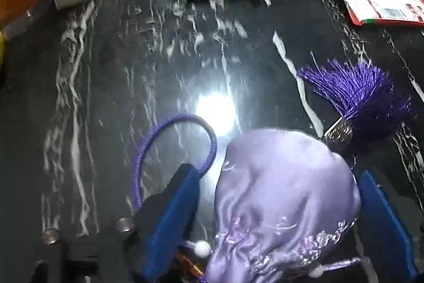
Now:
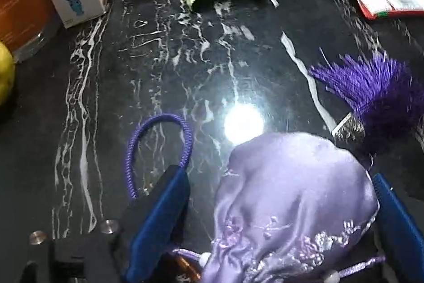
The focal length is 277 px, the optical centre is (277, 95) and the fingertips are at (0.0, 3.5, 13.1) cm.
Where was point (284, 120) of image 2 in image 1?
[274, 117]
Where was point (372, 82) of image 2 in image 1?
[357, 87]
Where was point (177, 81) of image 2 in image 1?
[171, 72]
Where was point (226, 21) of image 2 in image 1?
[220, 16]
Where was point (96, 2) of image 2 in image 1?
out of view
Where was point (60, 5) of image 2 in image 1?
out of view
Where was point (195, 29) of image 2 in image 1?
[189, 22]
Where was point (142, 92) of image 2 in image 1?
[136, 80]
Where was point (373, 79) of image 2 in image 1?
[358, 84]
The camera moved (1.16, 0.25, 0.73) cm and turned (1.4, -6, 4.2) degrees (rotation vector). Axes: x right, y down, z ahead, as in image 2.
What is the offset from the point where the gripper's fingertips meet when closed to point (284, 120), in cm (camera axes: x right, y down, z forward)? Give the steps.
In image 1: (274, 117)
Lens distortion: small
Corrected for the turn = (274, 117) rotated by (-1.4, 6, -4.2) degrees = (305, 123)
Parallax in x = 305 - 284 = 21 px
Pixels from centre = 305 - 277 = 28 px
Depth = (focal length × move right - pixels from centre × move ahead) / parallax = (277 × 1.16 - 28 × 0.73) / 21 = (321.32 - 20.44) / 21 = 300.88 / 21 = 14.3 cm
Right of the camera = (x - centre x) × depth / focal length = (284 - 277) × 14.3 / 277 = 0.4 cm
Down from the camera = (y - centre y) × depth / focal length = (120 - 95) × 14.3 / 277 = 1.3 cm
Offset = (right, down, depth) - fingertips = (0.4, 1.3, 14.3) - (0.0, 3.5, 13.1) = (0.4, -2.2, 1.2) cm
Between the fingers? no
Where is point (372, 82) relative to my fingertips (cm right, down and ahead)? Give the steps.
In image 1: (357, 87)
Lens distortion: too large to triangulate
Estimated depth ≈ 15.7 cm
Right of the camera ≈ 5.7 cm
Down from the camera ≈ -0.8 cm
Offset = (right, down, depth) - fingertips = (5.7, -0.8, 15.7) - (0.0, 3.5, 13.1) = (5.7, -4.3, 2.6) cm
Between the fingers? no
